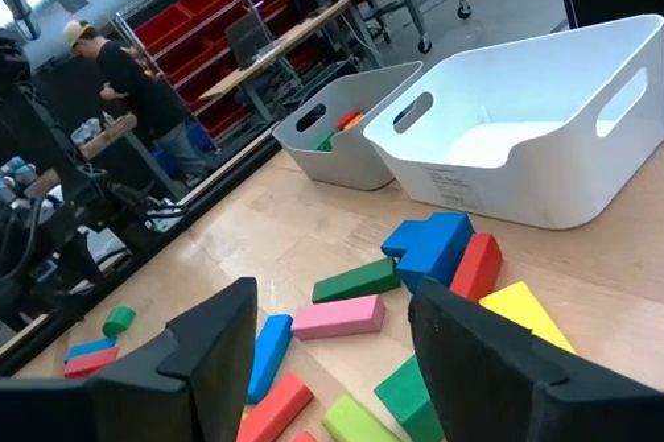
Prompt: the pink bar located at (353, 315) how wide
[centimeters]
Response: 2.5 cm

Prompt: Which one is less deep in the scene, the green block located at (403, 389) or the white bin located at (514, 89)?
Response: The green block

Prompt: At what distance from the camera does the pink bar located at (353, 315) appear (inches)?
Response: 12.7 in

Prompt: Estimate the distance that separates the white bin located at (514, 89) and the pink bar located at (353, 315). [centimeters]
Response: 25.9 cm

